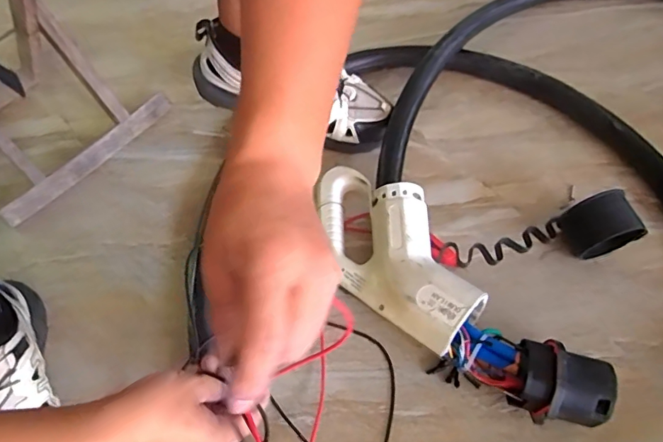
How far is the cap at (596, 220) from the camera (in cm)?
53.5
